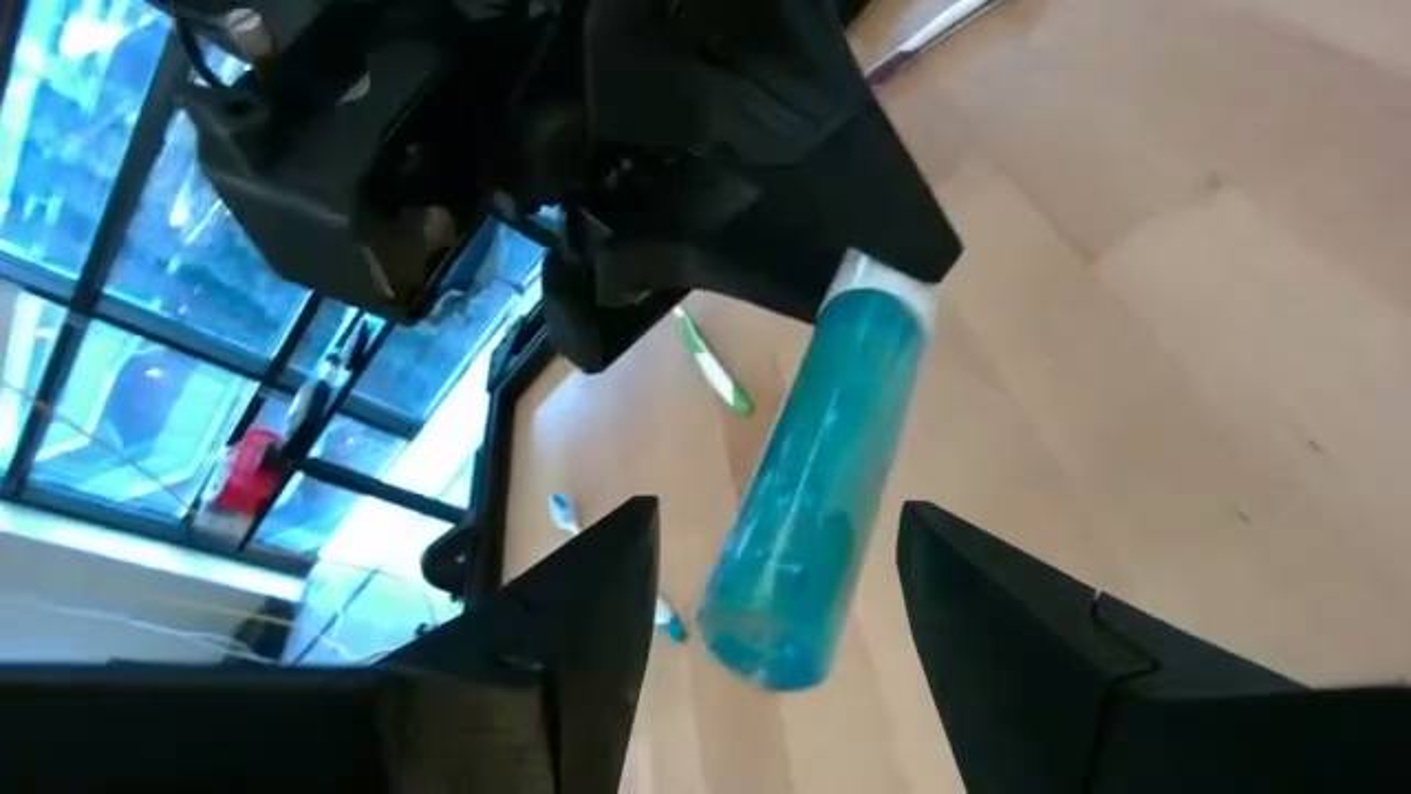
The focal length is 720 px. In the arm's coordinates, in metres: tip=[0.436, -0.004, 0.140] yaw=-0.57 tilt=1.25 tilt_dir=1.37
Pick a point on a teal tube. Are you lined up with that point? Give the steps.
Teal tube: at (772, 616)
Where the gripper would land if it went straight down: (778, 528)
Error right in the image ≈ -0.002 m
Error up in the image ≈ -0.014 m
Image right, in the arm's axes = (cos(yaw), sin(yaw)) = (cos(-0.57), sin(-0.57)) = (0.842, -0.540)
Image up, in the arm's axes = (-sin(yaw), cos(yaw)) = (0.540, 0.842)
Move = error right × image right + error up × image up = -0.002 × (0.842, -0.540) + (-0.014) × (0.540, 0.842) = (-0.009, -0.011) m
Target = tip + move = (0.436, -0.004) + (-0.009, -0.011) = (0.427, -0.015) m
Distance to move = √((-0.009)² + (-0.011)²) = 0.014 m
Lined up (within 0.02 m)? 0.014 < 0.02, so yes
